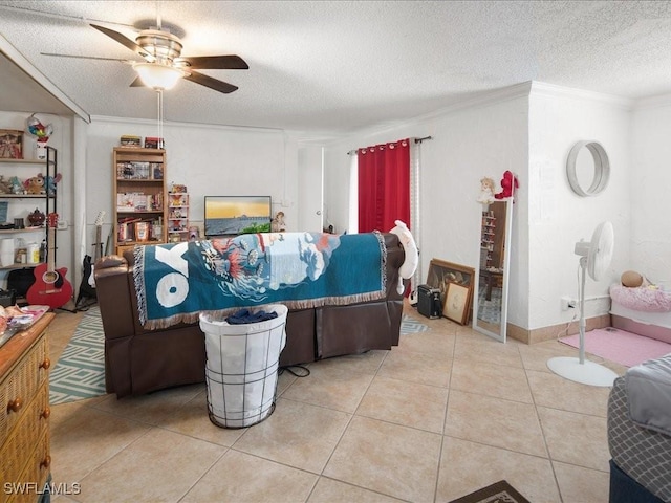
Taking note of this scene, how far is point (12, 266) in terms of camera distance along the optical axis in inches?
156

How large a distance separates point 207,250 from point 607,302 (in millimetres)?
3965

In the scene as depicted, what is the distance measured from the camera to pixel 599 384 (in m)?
2.51

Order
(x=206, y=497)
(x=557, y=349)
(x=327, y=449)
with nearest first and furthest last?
1. (x=206, y=497)
2. (x=327, y=449)
3. (x=557, y=349)

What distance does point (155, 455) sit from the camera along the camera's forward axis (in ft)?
5.80

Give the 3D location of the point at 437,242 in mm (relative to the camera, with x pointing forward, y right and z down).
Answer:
(4316, 1216, -106)

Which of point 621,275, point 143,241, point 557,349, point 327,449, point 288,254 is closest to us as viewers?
point 327,449

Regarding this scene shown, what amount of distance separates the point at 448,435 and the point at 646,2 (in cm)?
249

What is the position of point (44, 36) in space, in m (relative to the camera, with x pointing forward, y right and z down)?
(2.31, -1.85, -1.37)

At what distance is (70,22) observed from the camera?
2.12m

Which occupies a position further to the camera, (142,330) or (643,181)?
(643,181)

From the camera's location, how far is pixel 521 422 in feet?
6.75

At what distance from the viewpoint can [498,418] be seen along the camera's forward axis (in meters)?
2.10

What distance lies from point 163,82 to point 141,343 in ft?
5.28

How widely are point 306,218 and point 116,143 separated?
2897mm

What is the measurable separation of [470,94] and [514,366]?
2500 mm

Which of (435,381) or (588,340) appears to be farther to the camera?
(588,340)

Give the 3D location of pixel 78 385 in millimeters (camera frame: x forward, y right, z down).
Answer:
(2436, -1727, 897)

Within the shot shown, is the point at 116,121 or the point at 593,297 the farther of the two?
the point at 116,121

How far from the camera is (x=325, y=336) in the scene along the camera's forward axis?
2.69 m

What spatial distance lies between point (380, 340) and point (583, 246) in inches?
65.9

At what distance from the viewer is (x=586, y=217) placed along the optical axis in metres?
3.53

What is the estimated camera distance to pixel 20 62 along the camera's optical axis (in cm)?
267
